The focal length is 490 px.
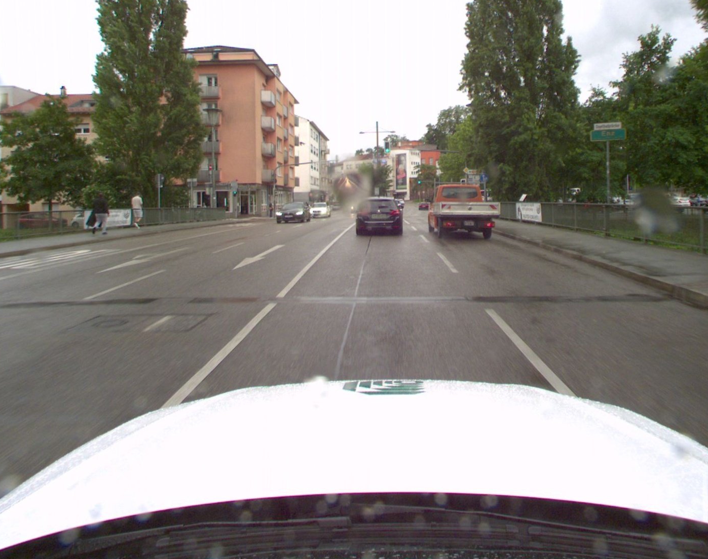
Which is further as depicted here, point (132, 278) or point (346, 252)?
point (346, 252)

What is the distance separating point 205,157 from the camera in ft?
167

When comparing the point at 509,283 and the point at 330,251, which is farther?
the point at 330,251

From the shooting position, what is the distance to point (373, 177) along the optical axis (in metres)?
57.4

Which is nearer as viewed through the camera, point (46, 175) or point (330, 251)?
point (330, 251)

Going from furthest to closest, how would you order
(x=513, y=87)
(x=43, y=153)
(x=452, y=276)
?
(x=43, y=153) > (x=513, y=87) > (x=452, y=276)

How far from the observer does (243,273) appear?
9.55 metres

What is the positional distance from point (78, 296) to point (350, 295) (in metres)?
4.23

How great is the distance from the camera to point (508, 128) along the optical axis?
113 feet

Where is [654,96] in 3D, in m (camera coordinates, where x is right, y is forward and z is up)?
(23.85, 35.98, 14.15)

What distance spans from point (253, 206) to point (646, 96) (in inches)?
1519

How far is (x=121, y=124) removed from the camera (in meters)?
39.5

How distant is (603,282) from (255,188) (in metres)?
48.6

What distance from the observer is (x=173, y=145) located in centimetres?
3906

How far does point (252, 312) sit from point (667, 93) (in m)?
41.4

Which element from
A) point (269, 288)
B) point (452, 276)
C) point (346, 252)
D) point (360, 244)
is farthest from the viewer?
point (360, 244)

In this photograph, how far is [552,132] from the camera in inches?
1383

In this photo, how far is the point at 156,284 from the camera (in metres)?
8.69

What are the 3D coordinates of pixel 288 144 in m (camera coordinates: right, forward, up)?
(-8.50, 62.76, 17.51)

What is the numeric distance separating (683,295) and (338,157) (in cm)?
4630

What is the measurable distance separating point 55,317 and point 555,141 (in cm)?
3809

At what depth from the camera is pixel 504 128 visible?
3505 centimetres

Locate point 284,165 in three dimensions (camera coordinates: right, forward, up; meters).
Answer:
(-8.97, 63.12, 14.67)
